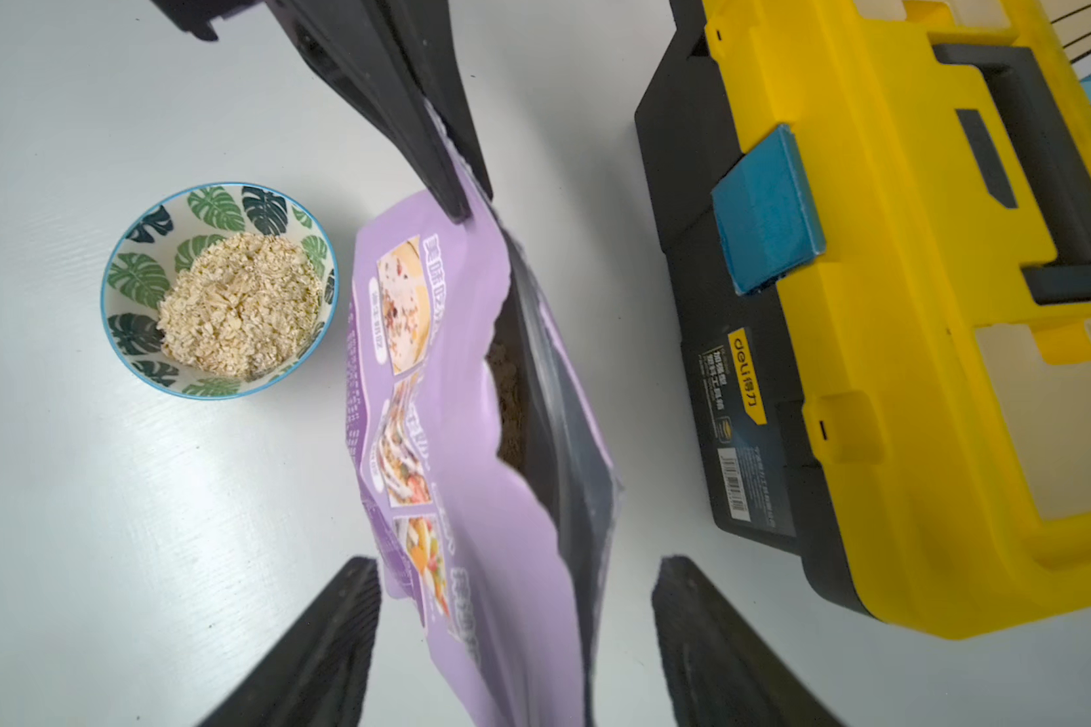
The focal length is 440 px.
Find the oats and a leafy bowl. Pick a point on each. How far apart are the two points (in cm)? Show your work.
Oats: at (240, 305), depth ≈ 26.6 cm
Leafy bowl: at (136, 273), depth ≈ 25.5 cm
Gap across the image ≈ 5.6 cm
Depth gap = 26.6 - 25.5 = 1.1 cm
Total distance = √(gap across the image² + depth gap²) = √(5.6² + 1.1²) = 5.7 cm
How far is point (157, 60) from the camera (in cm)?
33.6
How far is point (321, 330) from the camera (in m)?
0.25
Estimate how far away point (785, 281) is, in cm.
21.8
